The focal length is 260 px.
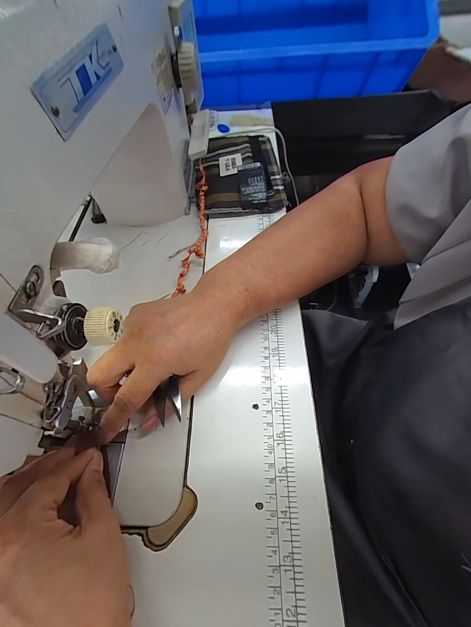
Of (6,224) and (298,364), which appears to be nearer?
(6,224)

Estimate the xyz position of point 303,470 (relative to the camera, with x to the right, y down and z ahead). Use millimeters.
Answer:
(53, 121, 202)

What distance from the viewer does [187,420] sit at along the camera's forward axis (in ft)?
0.74

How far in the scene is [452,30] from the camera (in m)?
0.73

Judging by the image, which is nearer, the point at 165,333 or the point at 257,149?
the point at 165,333

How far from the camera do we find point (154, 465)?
210 mm

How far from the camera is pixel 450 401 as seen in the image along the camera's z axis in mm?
187

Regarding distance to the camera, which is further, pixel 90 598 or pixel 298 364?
pixel 298 364

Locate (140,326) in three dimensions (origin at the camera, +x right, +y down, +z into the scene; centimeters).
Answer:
(-7.3, 1.0, 20.1)

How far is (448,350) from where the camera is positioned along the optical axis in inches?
7.88

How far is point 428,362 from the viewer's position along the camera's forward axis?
0.687 feet

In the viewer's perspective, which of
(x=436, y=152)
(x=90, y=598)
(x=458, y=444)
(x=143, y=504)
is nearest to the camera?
(x=90, y=598)

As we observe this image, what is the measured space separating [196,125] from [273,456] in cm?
40.8

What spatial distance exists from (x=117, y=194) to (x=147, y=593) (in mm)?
376

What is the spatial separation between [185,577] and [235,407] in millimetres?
113

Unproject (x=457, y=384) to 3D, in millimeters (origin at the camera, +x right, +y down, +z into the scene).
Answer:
(159, 51, 187)

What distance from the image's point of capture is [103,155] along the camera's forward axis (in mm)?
290

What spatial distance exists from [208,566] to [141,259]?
30.3cm

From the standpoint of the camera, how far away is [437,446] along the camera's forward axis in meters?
0.18

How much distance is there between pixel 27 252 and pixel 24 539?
0.441ft

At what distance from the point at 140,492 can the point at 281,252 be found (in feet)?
0.78

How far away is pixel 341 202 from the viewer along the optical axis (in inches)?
10.65

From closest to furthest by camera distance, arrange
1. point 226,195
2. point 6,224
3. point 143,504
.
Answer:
point 6,224, point 143,504, point 226,195
